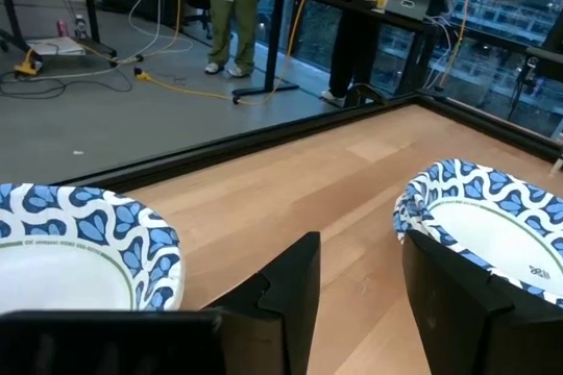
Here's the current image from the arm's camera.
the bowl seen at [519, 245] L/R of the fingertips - Right.
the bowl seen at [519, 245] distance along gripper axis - 186 millimetres.
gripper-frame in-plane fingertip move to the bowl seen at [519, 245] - 170 millimetres to the right, 102 millimetres down.
